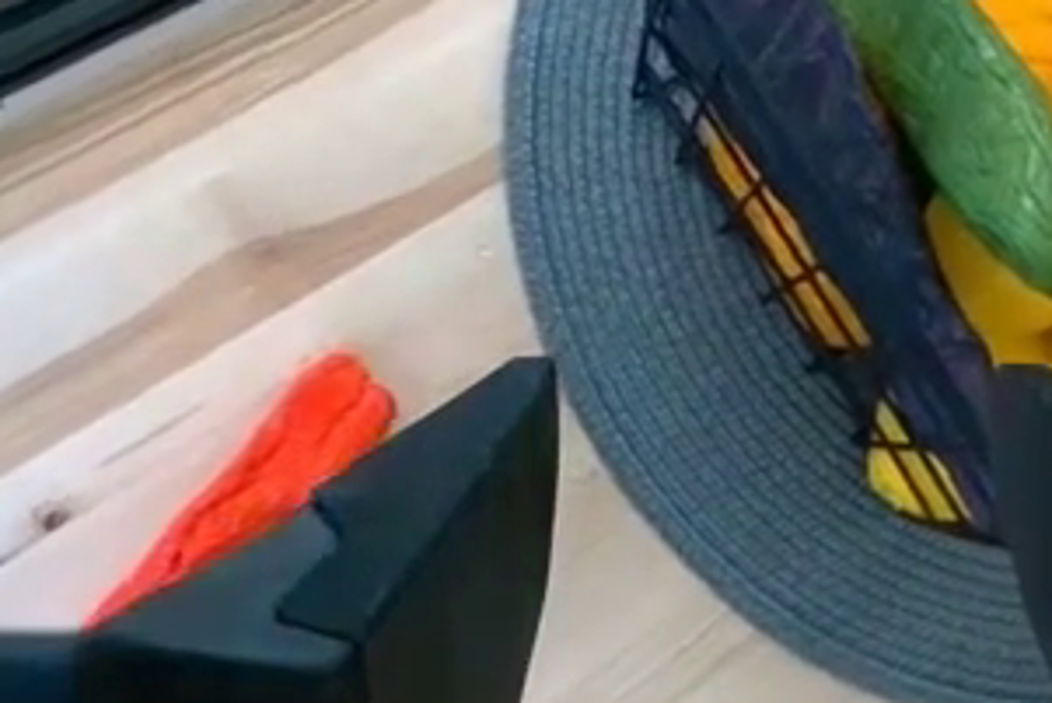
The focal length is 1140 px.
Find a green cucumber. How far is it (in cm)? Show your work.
Position in the image: (959, 89)
Edges: (908, 138), (1019, 64)
Span in the image = sqrt((1019 - 908)^2 + (138 - 64)^2) = 133 px
Real span: about 3.3 cm
Distance from the camera = focal length * real span / span in the image = 1140 * 3.3 / 133 = 28.3 cm
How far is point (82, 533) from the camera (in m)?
0.299
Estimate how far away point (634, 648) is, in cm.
32.3
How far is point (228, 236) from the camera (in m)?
0.328
